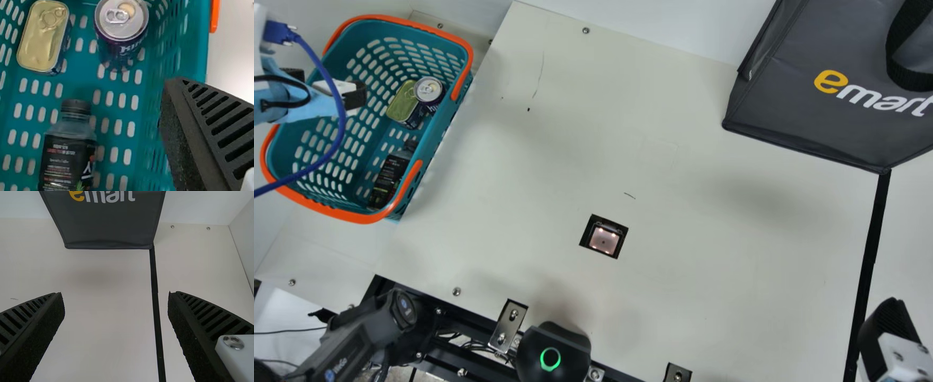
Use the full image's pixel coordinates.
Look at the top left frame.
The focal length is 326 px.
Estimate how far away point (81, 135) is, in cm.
39.0
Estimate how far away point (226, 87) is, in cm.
31.8
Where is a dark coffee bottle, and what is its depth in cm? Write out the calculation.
Position in the image: (67, 182)
Edge pixels: (40, 167), (91, 174)
Apparent size = √((91 - 40)² + (174 - 167)²) = 51 px
Actual size ≈ 6.1 cm
Distance from the camera = focal length × actual size / apparent size = 326 × 6.1 / 51 = 39.0 cm
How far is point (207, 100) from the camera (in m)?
0.10
